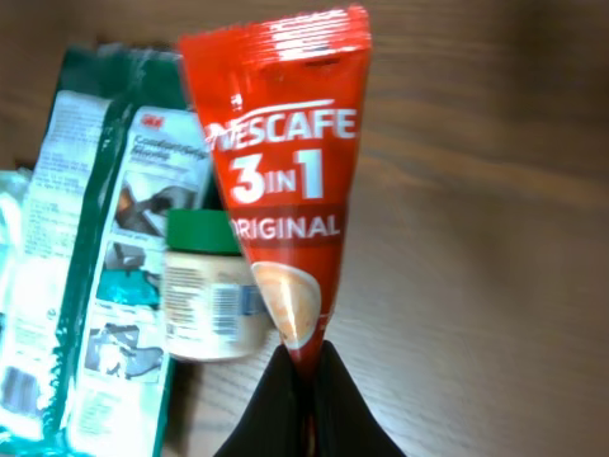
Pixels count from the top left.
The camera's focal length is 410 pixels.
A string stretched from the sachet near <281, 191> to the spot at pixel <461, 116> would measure 8.0 in.
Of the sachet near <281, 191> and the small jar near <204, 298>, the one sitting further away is the small jar.
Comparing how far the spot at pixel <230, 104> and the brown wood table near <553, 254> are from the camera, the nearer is the spot at pixel <230, 104>.
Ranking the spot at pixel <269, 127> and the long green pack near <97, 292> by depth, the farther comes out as the long green pack near <97, 292>.
